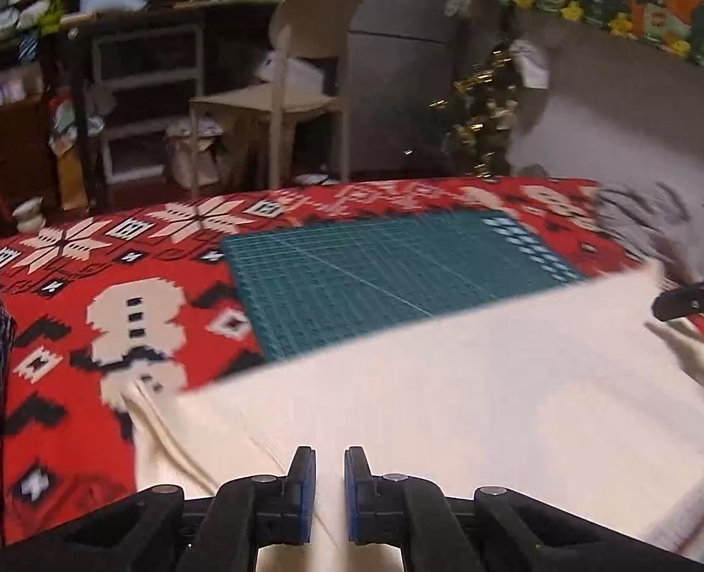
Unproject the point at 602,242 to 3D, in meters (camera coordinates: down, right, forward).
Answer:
(-0.059, 0.285, 0.457)

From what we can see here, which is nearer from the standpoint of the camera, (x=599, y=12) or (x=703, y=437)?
(x=703, y=437)

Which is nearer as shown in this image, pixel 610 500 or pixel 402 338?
pixel 610 500

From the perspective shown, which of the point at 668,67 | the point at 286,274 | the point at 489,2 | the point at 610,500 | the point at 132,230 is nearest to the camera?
the point at 610,500

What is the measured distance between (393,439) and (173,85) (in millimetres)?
1877

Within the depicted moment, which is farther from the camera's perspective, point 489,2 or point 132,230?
point 489,2

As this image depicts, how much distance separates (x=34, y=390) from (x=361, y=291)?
0.224 m

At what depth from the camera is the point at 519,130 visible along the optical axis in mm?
1611

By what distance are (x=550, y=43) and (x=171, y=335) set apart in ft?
5.156

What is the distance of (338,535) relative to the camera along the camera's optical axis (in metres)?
0.151

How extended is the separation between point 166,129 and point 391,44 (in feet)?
3.140

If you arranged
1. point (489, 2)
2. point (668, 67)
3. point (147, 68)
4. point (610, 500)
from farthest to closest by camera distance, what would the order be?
point (147, 68)
point (489, 2)
point (668, 67)
point (610, 500)

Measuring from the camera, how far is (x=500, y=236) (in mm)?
421

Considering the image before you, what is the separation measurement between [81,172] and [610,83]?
6.086 ft

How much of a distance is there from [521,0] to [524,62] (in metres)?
0.241

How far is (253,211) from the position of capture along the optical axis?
1.362ft

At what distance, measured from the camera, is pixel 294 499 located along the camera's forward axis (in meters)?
0.098

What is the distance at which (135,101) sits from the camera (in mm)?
1602

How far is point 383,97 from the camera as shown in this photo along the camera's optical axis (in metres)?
1.705

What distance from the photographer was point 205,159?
1660 mm

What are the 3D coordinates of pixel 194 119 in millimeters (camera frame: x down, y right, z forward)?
(-494, -444, 1185)

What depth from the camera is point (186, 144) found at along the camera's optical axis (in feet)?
5.219

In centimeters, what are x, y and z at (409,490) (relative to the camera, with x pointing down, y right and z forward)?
(4.6, 1.3, 9.4)
